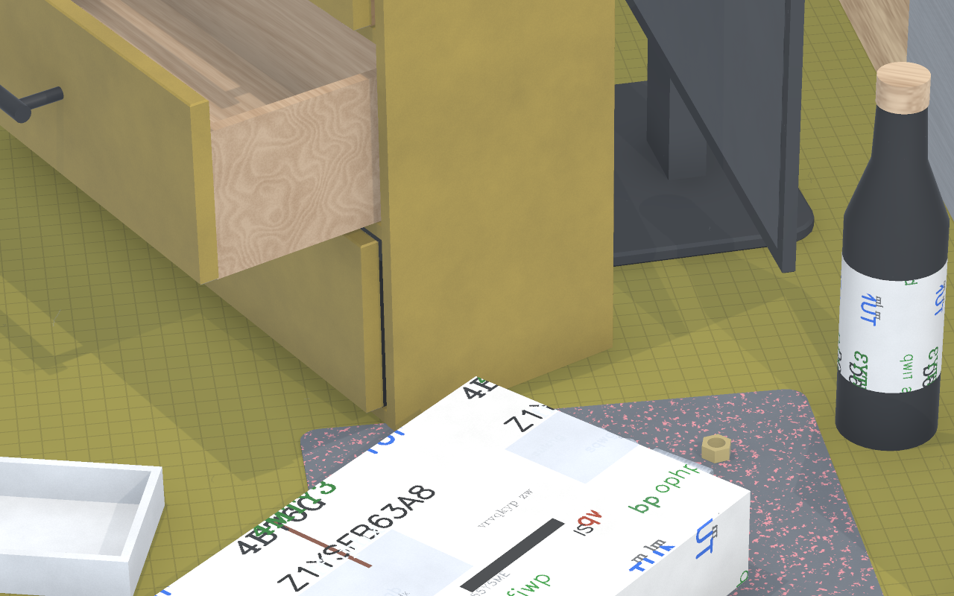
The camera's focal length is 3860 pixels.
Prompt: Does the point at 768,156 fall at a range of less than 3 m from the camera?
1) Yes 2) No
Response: 1

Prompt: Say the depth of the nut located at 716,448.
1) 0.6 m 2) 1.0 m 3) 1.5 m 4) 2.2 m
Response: 4

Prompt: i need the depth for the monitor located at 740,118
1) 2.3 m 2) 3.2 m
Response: 1

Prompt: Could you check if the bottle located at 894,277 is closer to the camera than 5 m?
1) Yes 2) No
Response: 1

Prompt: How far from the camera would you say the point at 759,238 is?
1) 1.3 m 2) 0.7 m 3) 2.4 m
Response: 3

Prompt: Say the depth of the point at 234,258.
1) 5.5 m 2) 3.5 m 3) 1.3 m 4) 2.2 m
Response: 4

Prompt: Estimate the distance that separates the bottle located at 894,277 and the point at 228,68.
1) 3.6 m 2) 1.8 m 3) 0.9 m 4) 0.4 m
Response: 4

